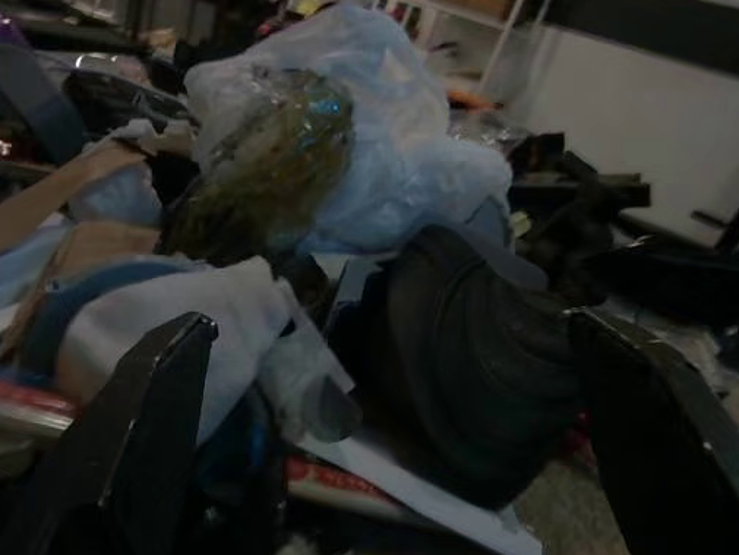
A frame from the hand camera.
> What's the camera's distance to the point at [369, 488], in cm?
18.2
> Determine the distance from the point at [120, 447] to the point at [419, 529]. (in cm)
13.9
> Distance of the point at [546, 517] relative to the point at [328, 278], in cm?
12.8
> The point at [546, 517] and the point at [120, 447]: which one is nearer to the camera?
point at [120, 447]
